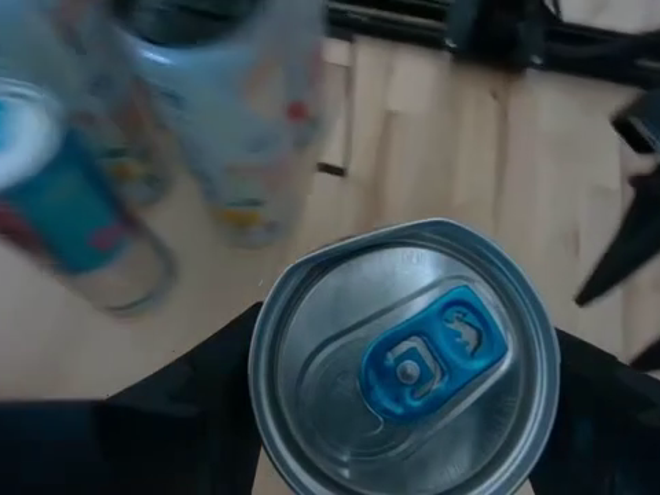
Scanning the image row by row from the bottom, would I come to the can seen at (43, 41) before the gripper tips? no
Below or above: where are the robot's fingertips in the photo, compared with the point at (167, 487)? above
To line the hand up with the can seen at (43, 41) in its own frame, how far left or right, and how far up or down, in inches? left 5.4 in and up 2.9 in
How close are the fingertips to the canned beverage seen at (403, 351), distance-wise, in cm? 3.2 cm
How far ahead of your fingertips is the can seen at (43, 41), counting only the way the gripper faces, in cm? 9.9 cm
